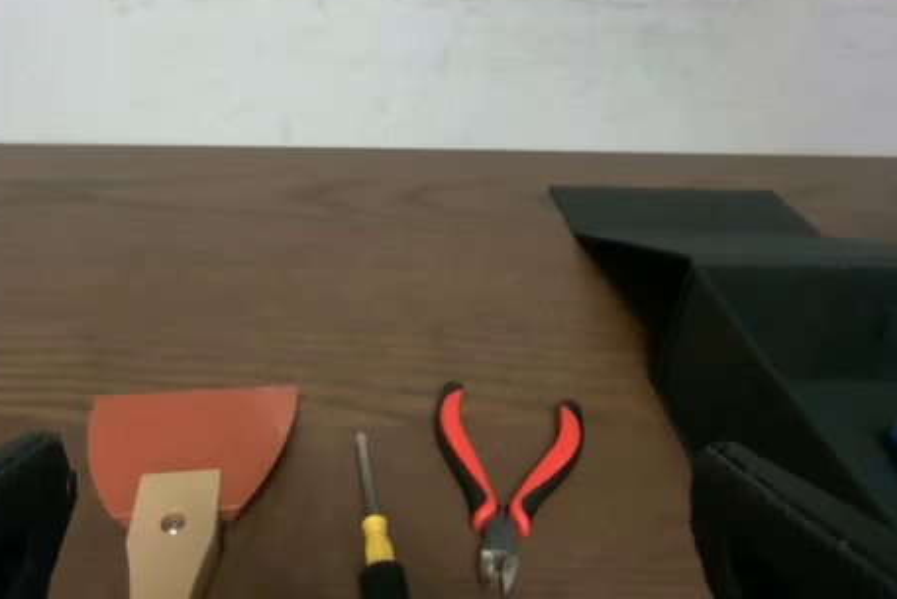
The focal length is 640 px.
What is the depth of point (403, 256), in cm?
46.2
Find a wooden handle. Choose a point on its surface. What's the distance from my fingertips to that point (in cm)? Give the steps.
Where the fingertips would meet: pixel (380, 472), depth ~ 9.5 cm
Wooden handle: pixel (173, 527), depth ~ 25.7 cm
Forward = object depth - fingertip depth = 25.7 - 9.5 = 16.2 cm
Right of the fingertips ~ -8.5 cm
Down from the fingertips ~ 8.0 cm
Total distance = sqrt(forward**2 + right**2 + down**2) = sqrt(16.2**2 + (-8.5)**2 + 8.0**2) = 20.0 cm
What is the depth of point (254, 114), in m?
0.644
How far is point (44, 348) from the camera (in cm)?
36.7
